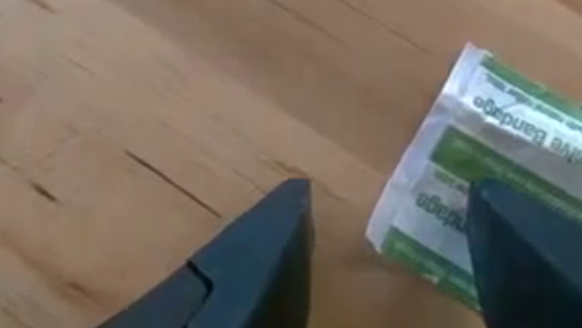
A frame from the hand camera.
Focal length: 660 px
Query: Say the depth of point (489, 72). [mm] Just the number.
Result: 116
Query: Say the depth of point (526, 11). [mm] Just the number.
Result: 117
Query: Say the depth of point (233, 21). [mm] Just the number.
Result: 116
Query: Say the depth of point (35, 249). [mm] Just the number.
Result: 112
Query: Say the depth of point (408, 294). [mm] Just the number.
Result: 113
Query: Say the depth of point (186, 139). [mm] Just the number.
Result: 114
